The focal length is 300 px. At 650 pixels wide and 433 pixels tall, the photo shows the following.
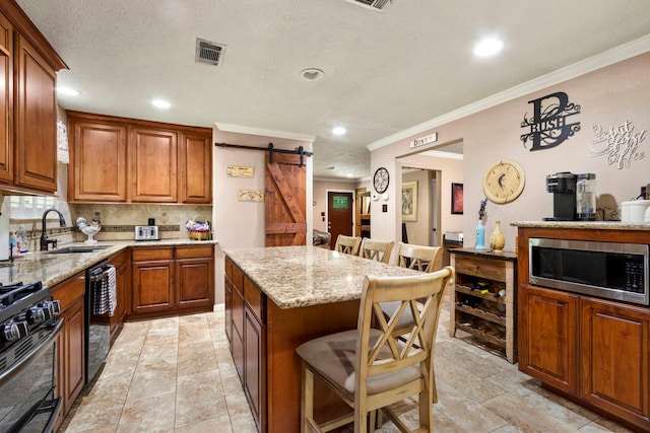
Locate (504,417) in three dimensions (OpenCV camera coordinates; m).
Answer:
(1.09, 1.22, 1.80)

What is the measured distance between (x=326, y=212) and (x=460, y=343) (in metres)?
7.01

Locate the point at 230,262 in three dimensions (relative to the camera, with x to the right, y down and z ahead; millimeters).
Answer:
(-802, 386, 2508)

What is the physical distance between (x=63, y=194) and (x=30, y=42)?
2.01 meters

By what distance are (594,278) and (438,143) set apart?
2.28 metres

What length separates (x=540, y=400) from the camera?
6.49 feet

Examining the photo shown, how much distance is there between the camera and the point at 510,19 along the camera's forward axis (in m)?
1.82

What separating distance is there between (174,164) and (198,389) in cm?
281

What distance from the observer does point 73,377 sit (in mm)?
1839

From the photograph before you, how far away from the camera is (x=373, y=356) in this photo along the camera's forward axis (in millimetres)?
1057

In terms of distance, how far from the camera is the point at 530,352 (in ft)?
6.93

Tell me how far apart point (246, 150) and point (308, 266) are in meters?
2.69

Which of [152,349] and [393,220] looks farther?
[393,220]

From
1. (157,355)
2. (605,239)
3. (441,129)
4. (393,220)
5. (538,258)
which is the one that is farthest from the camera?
(393,220)

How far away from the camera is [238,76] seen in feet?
8.33

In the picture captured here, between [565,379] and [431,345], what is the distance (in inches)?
55.7

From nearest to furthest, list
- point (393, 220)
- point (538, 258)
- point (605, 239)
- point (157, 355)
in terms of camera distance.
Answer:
point (605, 239) < point (538, 258) < point (157, 355) < point (393, 220)

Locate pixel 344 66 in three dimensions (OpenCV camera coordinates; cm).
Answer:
(16, -120, 237)

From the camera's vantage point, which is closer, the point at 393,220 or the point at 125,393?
the point at 125,393

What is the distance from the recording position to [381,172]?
15.5 ft

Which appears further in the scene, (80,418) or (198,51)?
(198,51)

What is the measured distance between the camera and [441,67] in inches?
94.0

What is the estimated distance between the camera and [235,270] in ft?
7.34
